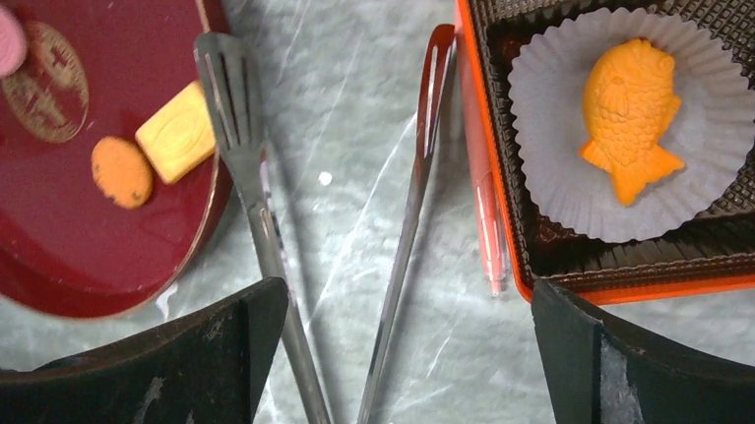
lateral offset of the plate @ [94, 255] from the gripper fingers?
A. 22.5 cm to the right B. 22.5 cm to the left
B. 22.5 cm to the left
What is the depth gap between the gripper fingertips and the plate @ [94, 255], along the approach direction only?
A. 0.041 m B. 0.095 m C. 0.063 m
B. 0.095 m
